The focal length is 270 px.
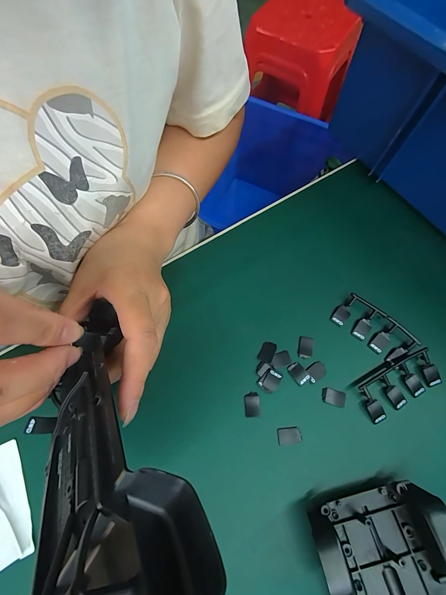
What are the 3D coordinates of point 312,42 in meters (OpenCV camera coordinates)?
(0.252, -0.718, 0.763)

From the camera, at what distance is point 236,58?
0.732 feet

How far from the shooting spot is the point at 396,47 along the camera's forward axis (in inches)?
7.28

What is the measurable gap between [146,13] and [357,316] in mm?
239

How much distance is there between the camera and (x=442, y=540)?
5.74 inches

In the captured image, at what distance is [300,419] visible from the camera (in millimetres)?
196

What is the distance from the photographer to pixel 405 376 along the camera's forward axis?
8.10 inches

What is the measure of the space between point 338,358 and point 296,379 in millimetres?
37

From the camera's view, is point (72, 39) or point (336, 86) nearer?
point (72, 39)

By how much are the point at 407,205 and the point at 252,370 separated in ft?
0.72

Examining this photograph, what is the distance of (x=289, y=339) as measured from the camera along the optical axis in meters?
0.22

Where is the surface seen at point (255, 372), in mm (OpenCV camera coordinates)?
(25, 57, 208)

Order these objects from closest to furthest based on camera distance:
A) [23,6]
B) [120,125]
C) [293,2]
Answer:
[23,6] < [120,125] < [293,2]

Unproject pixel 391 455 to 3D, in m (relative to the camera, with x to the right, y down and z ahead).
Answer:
(0.118, 0.111, 0.190)

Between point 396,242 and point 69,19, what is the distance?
0.30 metres

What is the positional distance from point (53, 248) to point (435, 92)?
27.5 cm

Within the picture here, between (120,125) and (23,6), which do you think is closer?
(23,6)

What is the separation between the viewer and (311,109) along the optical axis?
889 mm

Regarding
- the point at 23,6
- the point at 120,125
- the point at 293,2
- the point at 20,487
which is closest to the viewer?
the point at 23,6

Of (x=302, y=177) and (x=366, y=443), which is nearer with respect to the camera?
(x=366, y=443)

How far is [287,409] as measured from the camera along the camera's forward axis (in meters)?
0.20

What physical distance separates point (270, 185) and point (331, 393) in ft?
3.18

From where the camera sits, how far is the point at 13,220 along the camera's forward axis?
5.73 inches
